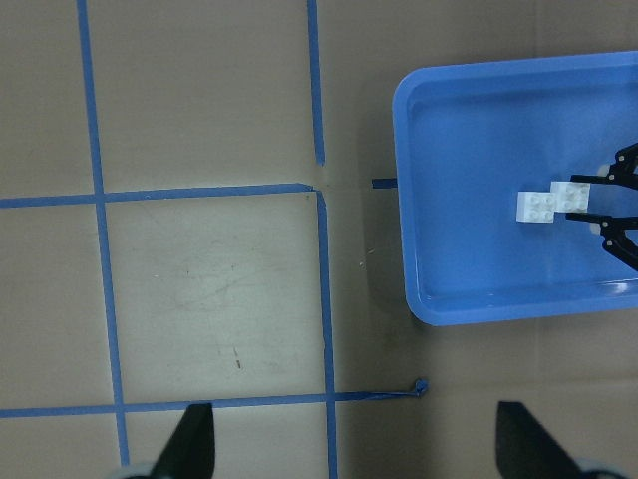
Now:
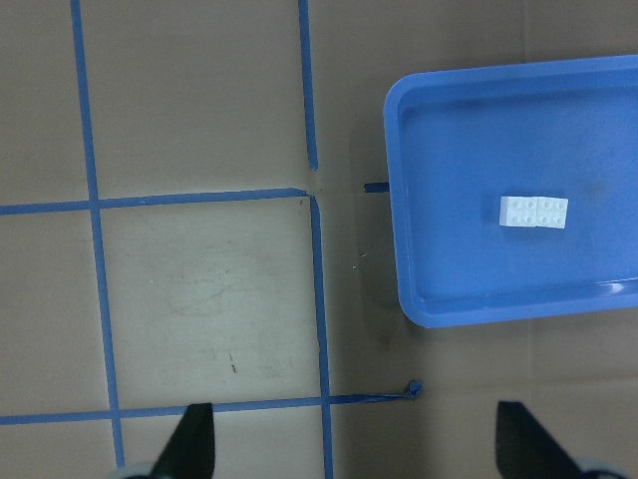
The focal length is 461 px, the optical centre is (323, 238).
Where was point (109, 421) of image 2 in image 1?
[113, 415]
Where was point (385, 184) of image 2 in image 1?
[393, 179]
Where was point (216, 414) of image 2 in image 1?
[220, 411]
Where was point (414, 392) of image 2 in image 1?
[419, 390]
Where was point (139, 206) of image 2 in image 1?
[144, 199]
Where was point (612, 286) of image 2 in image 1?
[618, 286]
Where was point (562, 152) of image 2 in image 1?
[574, 148]
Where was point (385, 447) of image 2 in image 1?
[390, 445]
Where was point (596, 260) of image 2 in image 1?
[607, 259]
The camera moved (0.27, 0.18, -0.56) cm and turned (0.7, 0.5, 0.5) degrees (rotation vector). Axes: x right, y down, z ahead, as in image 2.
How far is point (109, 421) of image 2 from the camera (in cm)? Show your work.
In image 1: (113, 415)
Lens distortion: small
Without the rotation = (113, 415) rotated by (-0.7, -0.5, -0.5) degrees = (109, 424)
Disparity in y = 424 − 421 = 3 px, too small to triangulate
Estimated depth ≈ 52.7 cm
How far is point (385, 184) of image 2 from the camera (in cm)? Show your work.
In image 1: (393, 179)
Lens distortion: small
Without the rotation = (393, 179) rotated by (-0.7, -0.5, -0.5) degrees = (388, 184)
Disparity in x = 388 − 385 = 3 px, too small to triangulate
Estimated depth ≈ 51.0 cm
